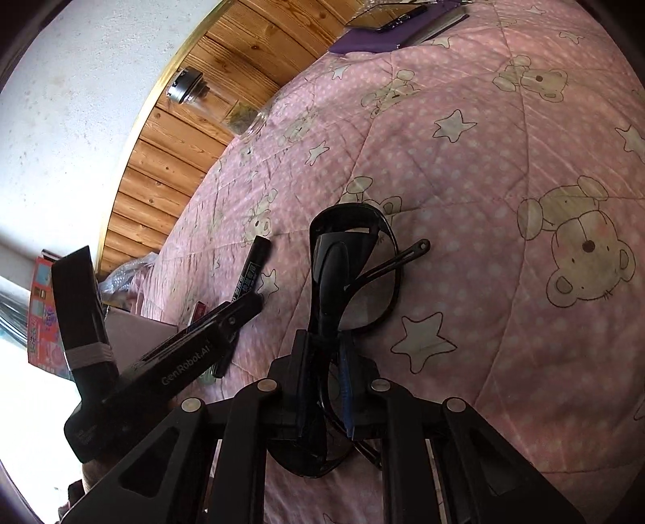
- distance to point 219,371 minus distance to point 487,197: 3.9 in
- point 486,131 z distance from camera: 4.0 in
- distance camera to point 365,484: 3.5 in
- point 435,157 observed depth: 4.8 in
